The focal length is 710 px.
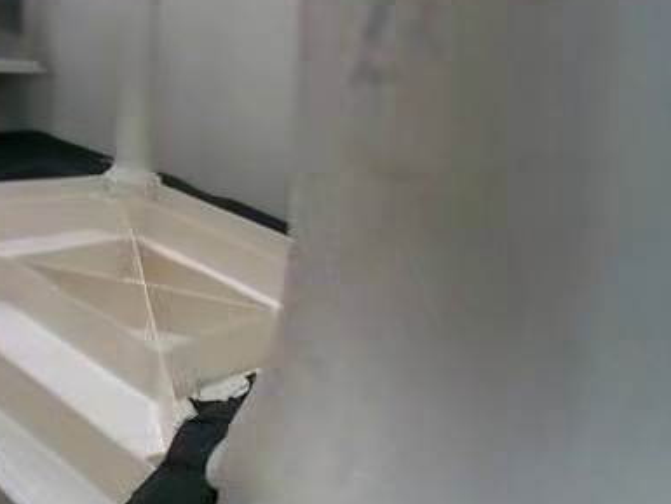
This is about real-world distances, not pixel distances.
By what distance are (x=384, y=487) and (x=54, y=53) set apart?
95.2 cm

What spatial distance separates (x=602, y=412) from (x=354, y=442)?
0.84 inches

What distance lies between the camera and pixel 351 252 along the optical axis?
6.3cm

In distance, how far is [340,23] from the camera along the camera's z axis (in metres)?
0.062

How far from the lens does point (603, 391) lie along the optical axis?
0.058 m

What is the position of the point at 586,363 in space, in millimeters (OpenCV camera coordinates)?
(21, 9, 58)

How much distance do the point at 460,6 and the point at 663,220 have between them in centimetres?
2.5

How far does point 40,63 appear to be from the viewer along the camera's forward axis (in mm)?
923

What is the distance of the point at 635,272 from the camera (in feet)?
0.191

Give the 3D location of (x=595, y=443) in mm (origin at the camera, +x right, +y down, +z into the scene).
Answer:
(22, 16, 57)

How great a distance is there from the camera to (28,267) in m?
0.512

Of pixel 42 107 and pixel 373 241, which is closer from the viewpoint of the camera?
pixel 373 241

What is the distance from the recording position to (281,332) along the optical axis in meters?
0.069

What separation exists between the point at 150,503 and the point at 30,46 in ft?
3.151

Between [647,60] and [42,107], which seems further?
[42,107]

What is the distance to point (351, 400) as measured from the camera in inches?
2.42

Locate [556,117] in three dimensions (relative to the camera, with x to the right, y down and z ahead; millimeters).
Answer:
(18, -11, 57)

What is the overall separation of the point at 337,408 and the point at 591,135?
0.032 m

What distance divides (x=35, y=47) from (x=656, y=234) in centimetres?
97.6

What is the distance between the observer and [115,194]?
0.731 metres
